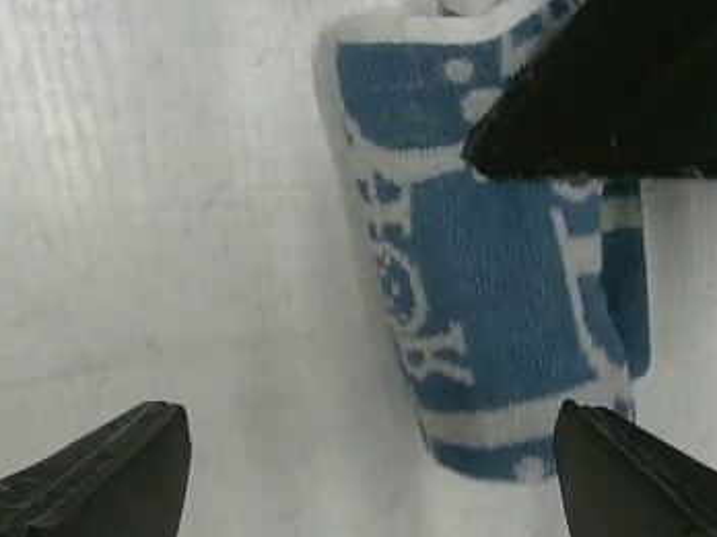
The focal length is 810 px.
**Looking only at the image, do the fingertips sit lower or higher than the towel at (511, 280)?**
lower

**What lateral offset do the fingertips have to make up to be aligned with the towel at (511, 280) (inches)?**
right 1.5

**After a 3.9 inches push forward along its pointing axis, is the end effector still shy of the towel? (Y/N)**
N

